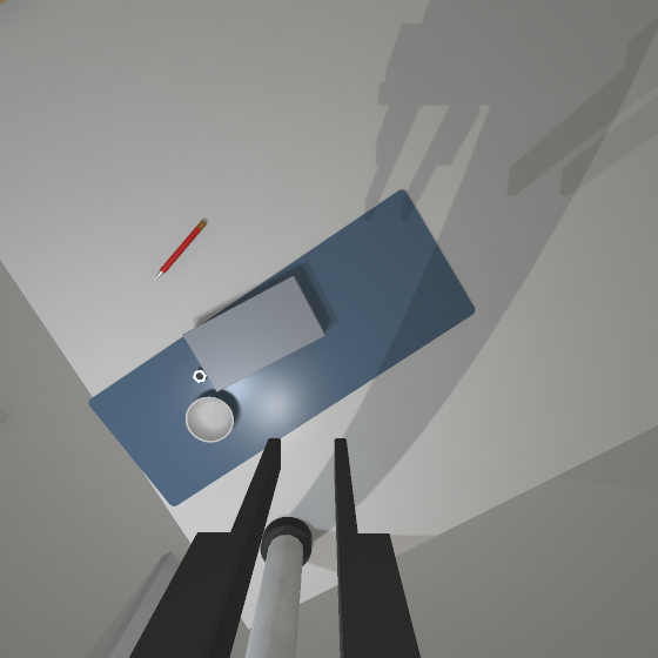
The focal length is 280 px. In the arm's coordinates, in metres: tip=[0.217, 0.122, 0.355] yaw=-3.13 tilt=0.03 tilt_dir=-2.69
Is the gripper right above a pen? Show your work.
Pen: at (181, 249)
Where the gripper would land: (316, 352)
Gap right in the image ≈ -0.211 m
Gap up in the image ≈ 0.162 m
Image right, in the arm's axes = (cos(yaw), sin(yaw)) = (cos(-3.13), sin(-3.13)) = (-1.000, -0.012)
Image up, in the arm's axes = (-sin(yaw), cos(yaw)) = (0.012, -1.000)
Move = gap right * image right + gap up * image up = -0.211 * (-1.000, -0.012) + 0.162 * (0.012, -1.000) = (0.213, -0.159) m
Goal = tip + move = (0.217, 0.122) + (0.213, -0.159) = (0.430, -0.037) m
Length of the move = sqrt(0.213^2 + (-0.159)^2) = 0.266 m
Lined up (within 0.02 m)? 0.266 >= 0.02, so no
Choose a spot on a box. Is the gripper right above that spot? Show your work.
Box: at (255, 334)
Where the gripper would land: (316, 352)
Gap right in the image ≈ -0.092 m
Gap up in the image ≈ 0.035 m
Image right, in the arm's axes = (cos(yaw), sin(yaw)) = (cos(-3.13), sin(-3.13)) = (-1.000, -0.012)
Image up, in the arm's axes = (-sin(yaw), cos(yaw)) = (0.012, -1.000)
Move = gap right * image right + gap up * image up = -0.092 * (-1.000, -0.012) + 0.035 * (0.012, -1.000) = (0.092, -0.034) m
Goal = tip + move = (0.217, 0.122) + (0.092, -0.034) = (0.309, 0.088) m
Length of the move = sqrt(0.092^2 + (-0.034)^2) = 0.098 m
Lined up (within 0.02 m)? 0.098 >= 0.02, so no
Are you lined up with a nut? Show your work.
Nut: at (199, 378)
Where the gripper would land: (316, 352)
Gap right in the image ≈ -0.193 m
Gap up in the image ≈ -0.045 m
Image right, in the arm's axes = (cos(yaw), sin(yaw)) = (cos(-3.13), sin(-3.13)) = (-1.000, -0.012)
Image up, in the arm's axes = (-sin(yaw), cos(yaw)) = (0.012, -1.000)
Move = gap right * image right + gap up * image up = -0.193 * (-1.000, -0.012) + (-0.045) * (0.012, -1.000) = (0.192, 0.047) m
Goal = tip + move = (0.217, 0.122) + (0.192, 0.047) = (0.409, 0.169) m
Length of the move = sqrt(0.192^2 + 0.047^2) = 0.198 m
Lined up (within 0.02 m)? 0.198 >= 0.02, so no
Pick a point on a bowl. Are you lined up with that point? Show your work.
Bowl: at (209, 420)
Where the gripper would land: (316, 352)
Gap right in the image ≈ -0.179 m
Gap up in the image ≈ -0.116 m
Image right, in the arm's axes = (cos(yaw), sin(yaw)) = (cos(-3.13), sin(-3.13)) = (-1.000, -0.012)
Image up, in the arm's axes = (-sin(yaw), cos(yaw)) = (0.012, -1.000)
Move = gap right * image right + gap up * image up = -0.179 * (-1.000, -0.012) + (-0.116) * (0.012, -1.000) = (0.178, 0.118) m
Goal = tip + move = (0.217, 0.122) + (0.178, 0.118) = (0.395, 0.240) m
Length of the move = sqrt(0.178^2 + 0.118^2) = 0.214 m
Lined up (within 0.02 m)? 0.214 >= 0.02, so no
